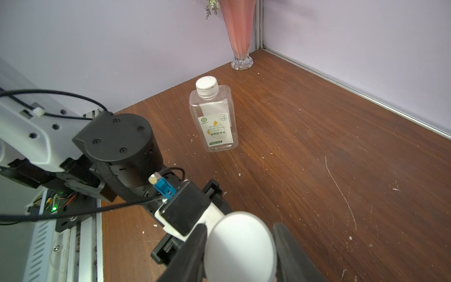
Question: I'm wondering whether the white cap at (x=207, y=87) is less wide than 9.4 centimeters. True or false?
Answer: true

